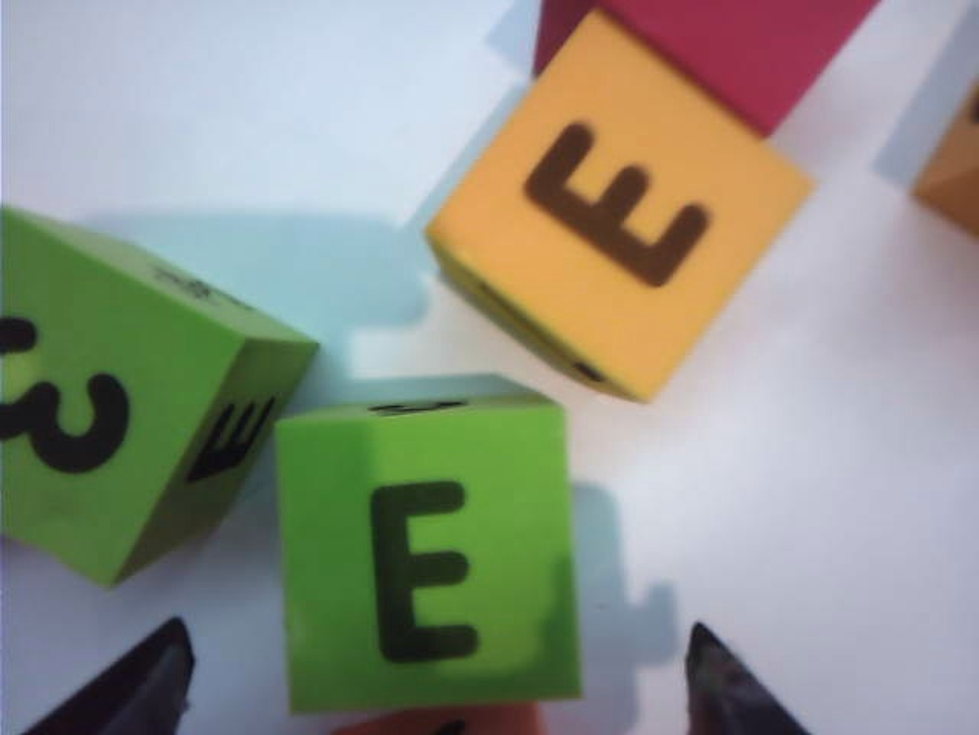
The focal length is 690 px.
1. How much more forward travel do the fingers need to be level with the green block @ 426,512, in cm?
3.0 centimetres
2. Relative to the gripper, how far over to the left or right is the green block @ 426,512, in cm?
left: 0.4 centimetres
